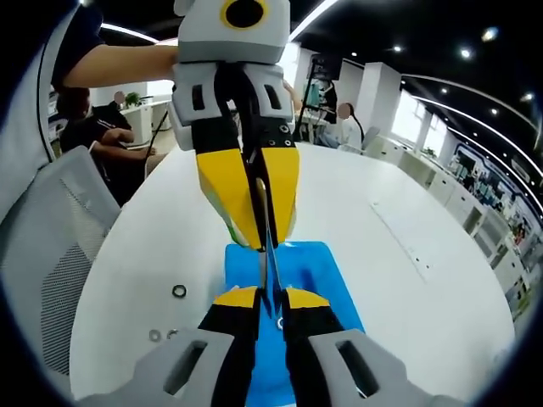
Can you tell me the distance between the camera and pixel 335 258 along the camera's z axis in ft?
0.883

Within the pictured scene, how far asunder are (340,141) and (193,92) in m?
2.307

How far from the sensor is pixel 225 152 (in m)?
0.079

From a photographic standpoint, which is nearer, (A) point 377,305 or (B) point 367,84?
(A) point 377,305

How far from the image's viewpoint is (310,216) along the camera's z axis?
0.347 m

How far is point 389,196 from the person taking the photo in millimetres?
509

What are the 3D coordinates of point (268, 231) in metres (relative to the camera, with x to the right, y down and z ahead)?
(-0.002, 0.011, 0.085)

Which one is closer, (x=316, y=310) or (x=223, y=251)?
(x=316, y=310)

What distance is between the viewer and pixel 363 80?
10.249ft

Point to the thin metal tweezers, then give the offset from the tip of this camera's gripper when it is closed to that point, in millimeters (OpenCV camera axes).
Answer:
[265,222], offset (-8, -54, -40)

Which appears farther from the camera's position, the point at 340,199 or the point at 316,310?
the point at 340,199

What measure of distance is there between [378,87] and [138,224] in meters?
4.476

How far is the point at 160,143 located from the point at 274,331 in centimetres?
332.4

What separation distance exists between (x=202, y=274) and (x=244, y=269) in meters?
0.058

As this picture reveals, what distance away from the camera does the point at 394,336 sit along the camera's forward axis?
6.12 inches

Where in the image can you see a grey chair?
[50,255]

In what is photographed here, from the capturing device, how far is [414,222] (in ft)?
1.330

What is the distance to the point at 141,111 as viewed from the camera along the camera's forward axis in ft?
6.953

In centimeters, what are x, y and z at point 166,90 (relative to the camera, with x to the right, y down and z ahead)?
(-258.9, -283.7, 307.3)
